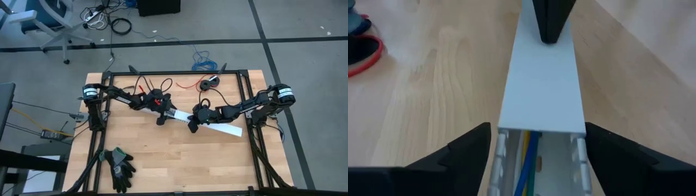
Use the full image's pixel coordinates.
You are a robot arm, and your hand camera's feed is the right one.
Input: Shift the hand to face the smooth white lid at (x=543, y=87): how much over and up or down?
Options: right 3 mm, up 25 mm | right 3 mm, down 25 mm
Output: right 3 mm, up 25 mm
